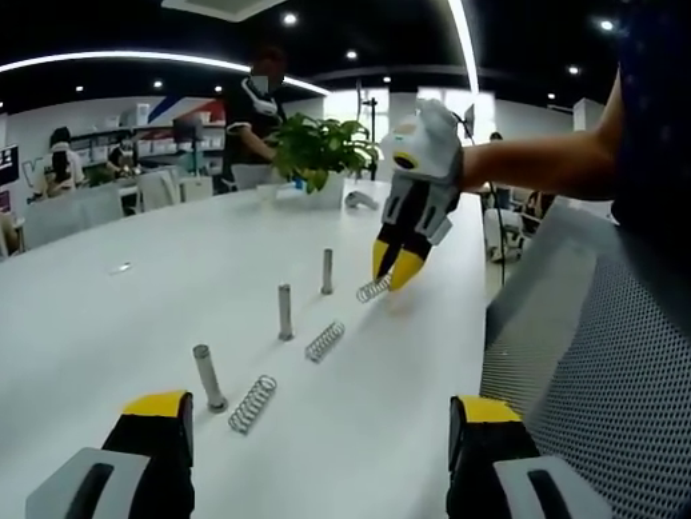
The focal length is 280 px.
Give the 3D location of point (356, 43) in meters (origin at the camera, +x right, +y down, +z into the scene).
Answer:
(0.221, -3.229, 3.315)

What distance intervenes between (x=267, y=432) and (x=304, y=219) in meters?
0.67

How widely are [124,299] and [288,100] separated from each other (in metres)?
6.03

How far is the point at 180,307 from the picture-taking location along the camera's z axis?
0.31 metres

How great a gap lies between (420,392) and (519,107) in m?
5.35

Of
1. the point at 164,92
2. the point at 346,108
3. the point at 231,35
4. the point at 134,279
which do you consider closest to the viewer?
the point at 134,279

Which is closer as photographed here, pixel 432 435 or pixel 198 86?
pixel 432 435

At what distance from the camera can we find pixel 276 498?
120mm

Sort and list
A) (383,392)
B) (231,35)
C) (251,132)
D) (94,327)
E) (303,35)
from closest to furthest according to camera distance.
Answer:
1. (383,392)
2. (94,327)
3. (251,132)
4. (231,35)
5. (303,35)

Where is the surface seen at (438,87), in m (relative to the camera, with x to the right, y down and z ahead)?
(1.686, -3.055, 4.162)

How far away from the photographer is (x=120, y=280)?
1.199 feet

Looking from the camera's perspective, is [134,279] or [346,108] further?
[346,108]

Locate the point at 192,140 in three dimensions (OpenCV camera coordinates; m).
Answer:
(-2.095, -1.673, 3.265)

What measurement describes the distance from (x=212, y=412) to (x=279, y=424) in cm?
5.4

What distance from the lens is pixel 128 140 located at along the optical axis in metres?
3.22

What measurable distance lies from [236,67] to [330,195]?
12.107 feet

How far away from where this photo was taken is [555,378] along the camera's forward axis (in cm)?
18.2

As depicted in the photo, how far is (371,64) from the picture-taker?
3.95 m

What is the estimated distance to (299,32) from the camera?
9.809 ft

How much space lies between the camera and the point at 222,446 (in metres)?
0.15

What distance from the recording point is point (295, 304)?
1.120ft

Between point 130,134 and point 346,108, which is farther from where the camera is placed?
point 346,108

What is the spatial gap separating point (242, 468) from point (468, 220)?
3.062ft
